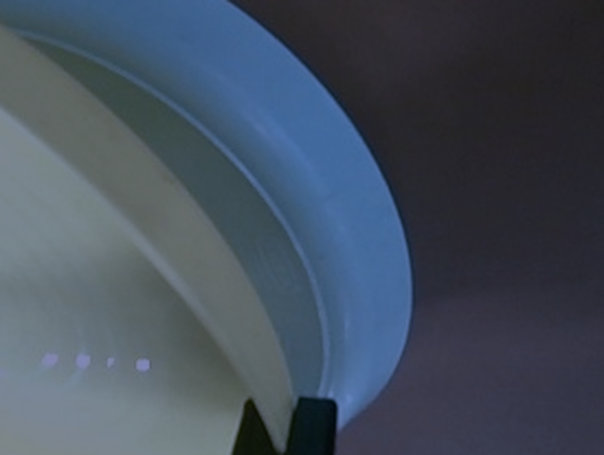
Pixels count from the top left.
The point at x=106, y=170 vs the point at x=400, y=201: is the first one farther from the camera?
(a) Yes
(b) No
b
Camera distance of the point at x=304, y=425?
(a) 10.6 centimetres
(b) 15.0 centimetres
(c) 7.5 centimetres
b
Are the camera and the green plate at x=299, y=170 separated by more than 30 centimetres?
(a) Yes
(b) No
b
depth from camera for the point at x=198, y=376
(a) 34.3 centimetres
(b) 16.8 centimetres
b
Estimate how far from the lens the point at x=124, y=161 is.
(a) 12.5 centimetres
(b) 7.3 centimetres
a
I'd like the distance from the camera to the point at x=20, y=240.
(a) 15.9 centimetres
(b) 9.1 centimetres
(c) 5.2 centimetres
a
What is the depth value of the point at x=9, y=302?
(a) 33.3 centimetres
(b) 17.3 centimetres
b
